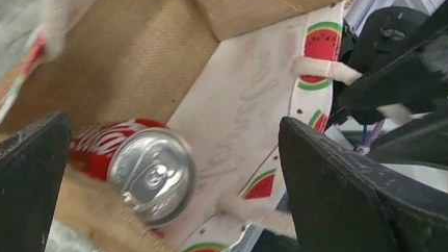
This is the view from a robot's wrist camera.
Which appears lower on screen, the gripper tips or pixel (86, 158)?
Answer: In the shot, pixel (86, 158) appears lower than the gripper tips.
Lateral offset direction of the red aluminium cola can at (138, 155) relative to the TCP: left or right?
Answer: With respect to the fingers, the red aluminium cola can at (138, 155) is located on the left.
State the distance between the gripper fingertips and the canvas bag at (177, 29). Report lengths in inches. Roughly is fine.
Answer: The canvas bag at (177, 29) sits 9 inches from the gripper's fingertips.
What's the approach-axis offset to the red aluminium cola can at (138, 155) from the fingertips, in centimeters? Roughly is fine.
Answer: The forward distance from the fingertips along the gripper's axis to the red aluminium cola can at (138, 155) is 3 centimeters.
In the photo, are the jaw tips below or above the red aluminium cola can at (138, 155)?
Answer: The jaw tips appear above the red aluminium cola can at (138, 155) in the photo.
